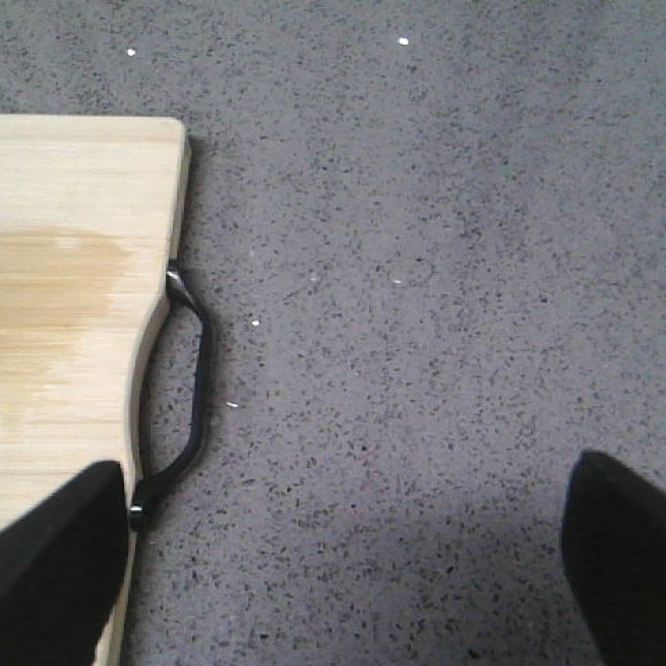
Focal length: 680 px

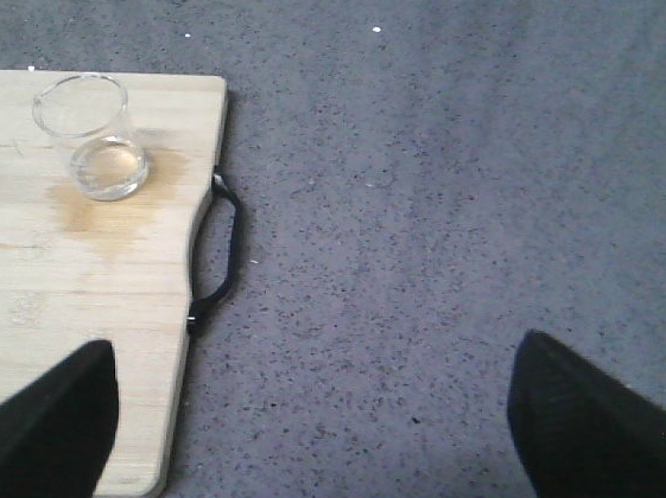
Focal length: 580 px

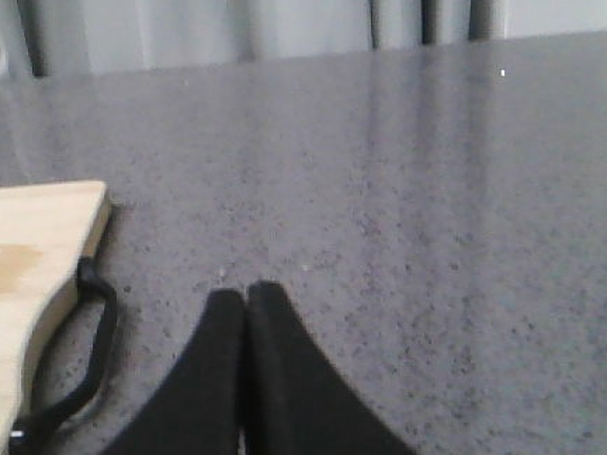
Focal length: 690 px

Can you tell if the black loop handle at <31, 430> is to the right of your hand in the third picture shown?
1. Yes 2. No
2. No
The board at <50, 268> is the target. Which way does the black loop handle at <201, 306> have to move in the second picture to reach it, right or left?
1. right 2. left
2. left
